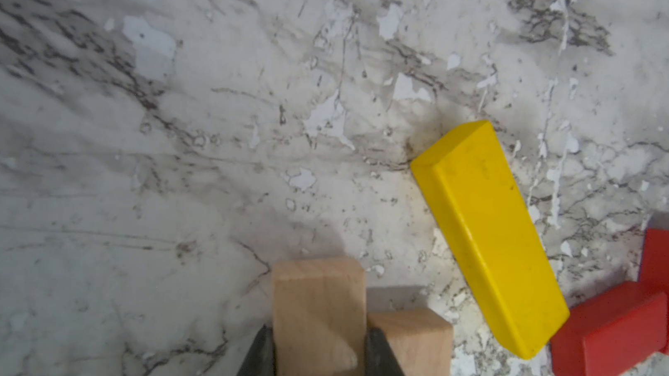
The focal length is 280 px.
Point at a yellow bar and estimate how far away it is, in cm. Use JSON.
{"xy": [462, 171], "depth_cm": 10.0}
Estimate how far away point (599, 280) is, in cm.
15.2
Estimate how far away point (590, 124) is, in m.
0.142
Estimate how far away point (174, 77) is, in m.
0.084
